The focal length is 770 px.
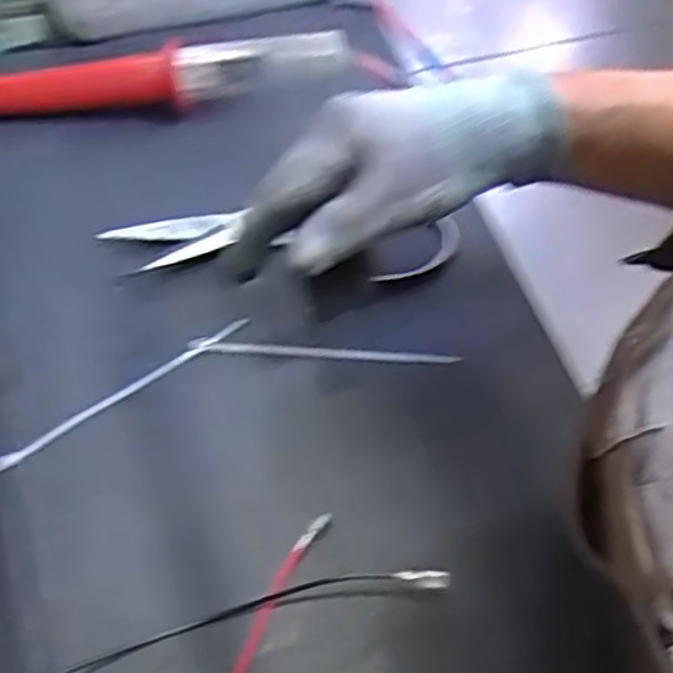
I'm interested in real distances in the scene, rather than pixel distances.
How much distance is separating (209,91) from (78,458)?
258 mm

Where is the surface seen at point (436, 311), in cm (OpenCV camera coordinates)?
(6.2, -1.2, 46.9)

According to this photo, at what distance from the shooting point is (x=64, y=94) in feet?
1.792

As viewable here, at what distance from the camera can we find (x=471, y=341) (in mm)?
453

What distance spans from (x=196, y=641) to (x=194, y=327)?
182 mm

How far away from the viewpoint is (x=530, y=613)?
0.354m

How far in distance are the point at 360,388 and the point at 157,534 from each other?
136 mm

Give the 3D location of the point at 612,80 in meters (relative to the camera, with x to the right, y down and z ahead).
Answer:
(0.130, -0.116, 0.380)

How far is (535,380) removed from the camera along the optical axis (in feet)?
1.395

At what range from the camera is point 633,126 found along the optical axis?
0.375 meters

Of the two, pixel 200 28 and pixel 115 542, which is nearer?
pixel 115 542

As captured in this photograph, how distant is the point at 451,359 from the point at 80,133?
29.1 centimetres

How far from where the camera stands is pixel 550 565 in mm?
362

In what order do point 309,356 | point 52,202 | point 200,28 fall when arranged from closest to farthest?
point 309,356 < point 52,202 < point 200,28

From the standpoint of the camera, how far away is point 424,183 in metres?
0.357

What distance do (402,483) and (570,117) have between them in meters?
0.189

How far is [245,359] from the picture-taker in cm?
44.7

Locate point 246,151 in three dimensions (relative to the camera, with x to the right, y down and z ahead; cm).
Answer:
(-5.5, -11.3, 53.5)

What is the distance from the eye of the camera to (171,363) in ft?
1.463

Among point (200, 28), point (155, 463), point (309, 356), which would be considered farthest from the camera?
point (200, 28)

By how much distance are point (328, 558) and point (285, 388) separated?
0.106 m

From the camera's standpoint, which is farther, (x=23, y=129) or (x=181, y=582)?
(x=23, y=129)

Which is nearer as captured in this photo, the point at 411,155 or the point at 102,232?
the point at 411,155
